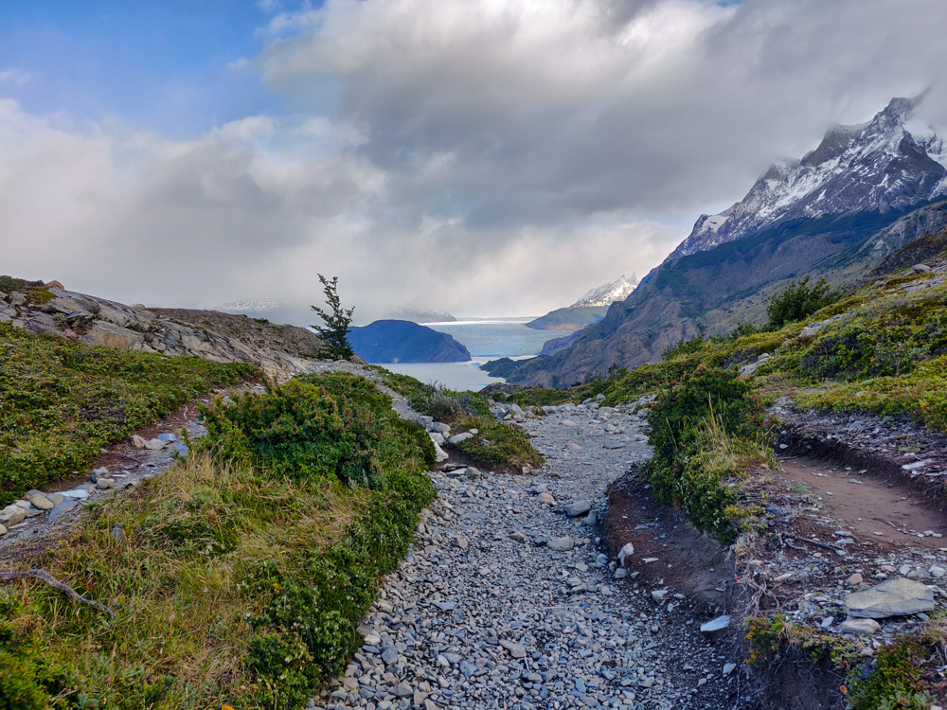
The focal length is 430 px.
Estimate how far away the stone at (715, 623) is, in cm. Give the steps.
Edge pixels: (700, 630), (730, 617)
Actual span ≈ 38.1 cm
Span in the image = √((730 − 700)² + (630 − 617)²) = 33 px
Distance from the camera = focal length × actual span ÷ span in the image = 430 × 38.1 ÷ 33 = 496.5 cm
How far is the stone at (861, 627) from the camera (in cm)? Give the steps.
Edge pixels: (838, 625), (880, 628)
Actual span ≈ 36.5 cm
Span in the image = √((880 − 838)² + (628 − 625)²) = 42 px
Distance from the camera = focal length × actual span ÷ span in the image = 430 × 36.5 ÷ 42 = 373.7 cm
